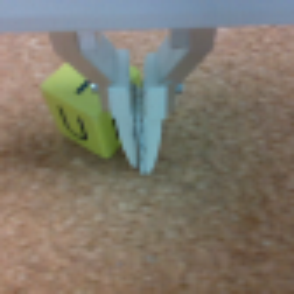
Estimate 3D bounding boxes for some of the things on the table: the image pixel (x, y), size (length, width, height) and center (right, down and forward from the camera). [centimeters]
1. yellow letter cube: [82, 120], [3.3, 1.6, 4.0], [-2.9, -1.3, 17.7] cm

